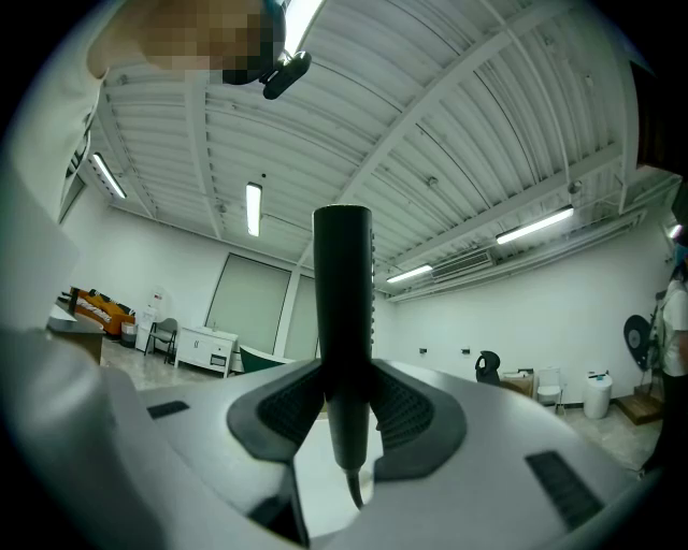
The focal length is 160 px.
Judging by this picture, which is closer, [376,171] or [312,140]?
[312,140]

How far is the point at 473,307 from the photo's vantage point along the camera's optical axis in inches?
114.15

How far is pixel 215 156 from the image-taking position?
143.2cm

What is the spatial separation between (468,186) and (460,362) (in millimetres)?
3214

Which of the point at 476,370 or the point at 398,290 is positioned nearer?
the point at 476,370

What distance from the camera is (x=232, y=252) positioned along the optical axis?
3.19 meters

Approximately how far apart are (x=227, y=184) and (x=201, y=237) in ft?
6.07

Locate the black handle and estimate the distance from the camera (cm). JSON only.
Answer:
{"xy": [344, 301], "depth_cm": 7.4}

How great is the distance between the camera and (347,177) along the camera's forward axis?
5.751 ft

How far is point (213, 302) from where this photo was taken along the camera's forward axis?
2778 mm

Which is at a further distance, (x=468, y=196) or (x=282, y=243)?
(x=282, y=243)

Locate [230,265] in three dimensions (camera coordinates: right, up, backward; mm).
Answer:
(-2600, 301, -3129)

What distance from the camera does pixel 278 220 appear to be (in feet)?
8.49

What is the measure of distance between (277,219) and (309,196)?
0.82m

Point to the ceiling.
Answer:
(484, 141)

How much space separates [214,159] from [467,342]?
5.26 meters

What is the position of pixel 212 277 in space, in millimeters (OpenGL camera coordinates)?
(-2869, 37, -2845)

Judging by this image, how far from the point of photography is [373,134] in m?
1.25

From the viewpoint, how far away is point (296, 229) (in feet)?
9.14
